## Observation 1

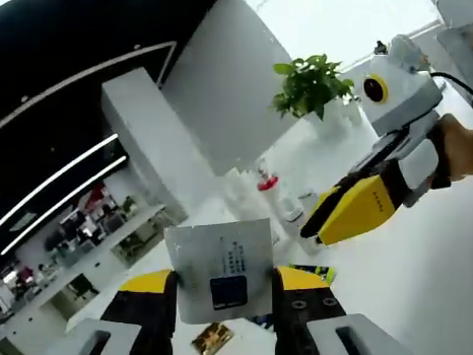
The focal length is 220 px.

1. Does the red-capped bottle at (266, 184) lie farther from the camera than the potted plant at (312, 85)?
no
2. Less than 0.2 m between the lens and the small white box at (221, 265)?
yes
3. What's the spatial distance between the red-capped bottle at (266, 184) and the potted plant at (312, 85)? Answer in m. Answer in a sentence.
They're about 0.57 m apart.
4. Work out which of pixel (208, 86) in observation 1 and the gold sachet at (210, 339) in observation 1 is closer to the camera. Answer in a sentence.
Pretty sure it's the gold sachet at (210, 339) in observation 1.
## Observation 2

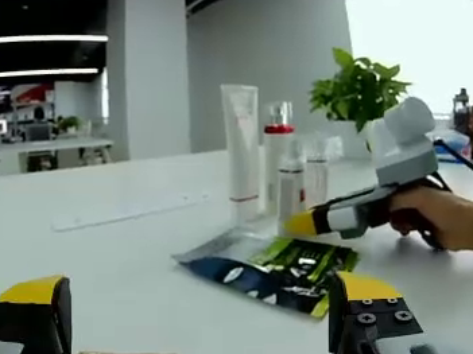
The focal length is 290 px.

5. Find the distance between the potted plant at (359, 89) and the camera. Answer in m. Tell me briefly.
Roughly 0.82 m from the viewpoint.
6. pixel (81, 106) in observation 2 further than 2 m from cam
yes
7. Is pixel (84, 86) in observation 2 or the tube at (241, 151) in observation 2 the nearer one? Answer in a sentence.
It looks like the tube at (241, 151) in observation 2 is nearer.
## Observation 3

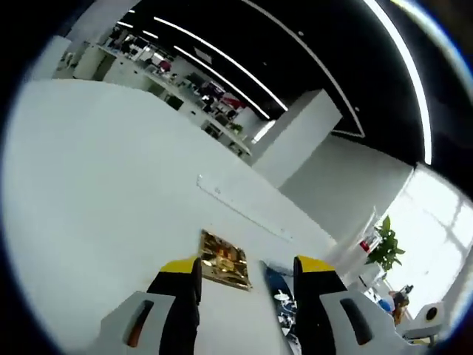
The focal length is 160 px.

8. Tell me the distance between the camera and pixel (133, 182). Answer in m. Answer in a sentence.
Its depth is about 0.14 m.
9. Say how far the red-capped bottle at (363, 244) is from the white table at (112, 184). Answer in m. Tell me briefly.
About 0.40 m.
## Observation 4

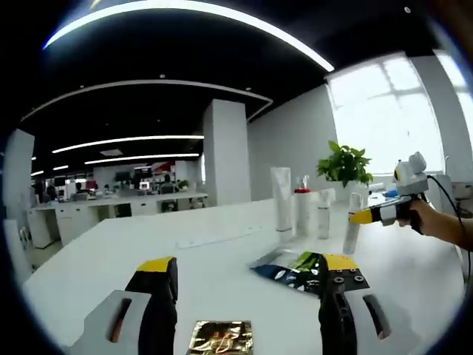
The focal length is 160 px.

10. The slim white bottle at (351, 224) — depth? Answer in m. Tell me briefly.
0.24 m.
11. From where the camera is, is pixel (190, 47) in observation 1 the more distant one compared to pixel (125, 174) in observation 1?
no
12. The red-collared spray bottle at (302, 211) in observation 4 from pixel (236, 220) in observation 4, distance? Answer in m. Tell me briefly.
About 0.29 m, straight-line.
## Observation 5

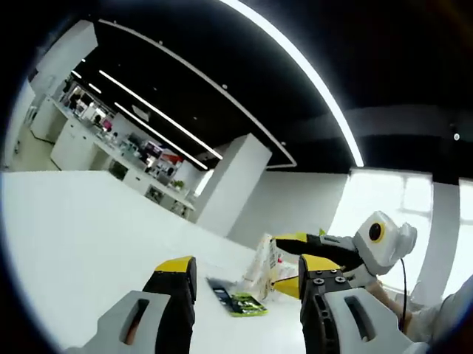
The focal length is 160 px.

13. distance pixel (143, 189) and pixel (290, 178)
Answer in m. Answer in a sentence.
They're about 2.92 m apart.
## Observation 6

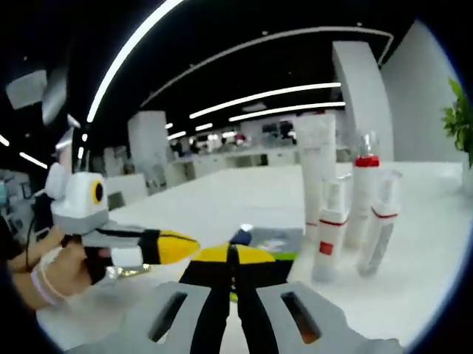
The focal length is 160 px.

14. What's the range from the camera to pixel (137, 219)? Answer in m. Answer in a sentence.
Its depth is about 0.40 m.
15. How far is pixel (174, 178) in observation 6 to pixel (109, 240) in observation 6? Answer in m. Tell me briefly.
Somewhere around 3.80 m.
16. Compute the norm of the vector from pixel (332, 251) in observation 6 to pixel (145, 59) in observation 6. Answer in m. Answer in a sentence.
That's roughly 3.43 m.
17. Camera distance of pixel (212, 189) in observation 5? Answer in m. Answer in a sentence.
I'd estimate 2.92 m.
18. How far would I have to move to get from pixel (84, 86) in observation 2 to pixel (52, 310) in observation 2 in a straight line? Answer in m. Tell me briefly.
Around 5.01 m, point to point.
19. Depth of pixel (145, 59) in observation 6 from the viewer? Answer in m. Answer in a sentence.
I'd say 1.97 m.
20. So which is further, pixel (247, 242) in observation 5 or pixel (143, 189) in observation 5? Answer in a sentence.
Pixel (247, 242) in observation 5 is the more distant one.
